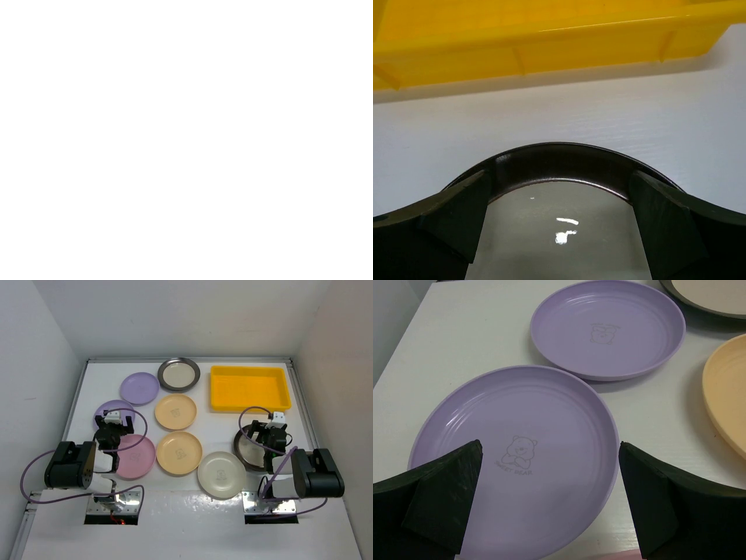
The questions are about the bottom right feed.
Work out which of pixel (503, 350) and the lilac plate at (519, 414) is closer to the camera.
lilac plate at (519, 414)

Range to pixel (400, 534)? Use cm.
7.2

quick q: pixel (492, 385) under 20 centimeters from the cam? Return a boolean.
false

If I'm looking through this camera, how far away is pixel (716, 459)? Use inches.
8.5

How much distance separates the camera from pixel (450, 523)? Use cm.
10.5

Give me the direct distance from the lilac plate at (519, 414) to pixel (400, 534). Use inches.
7.7

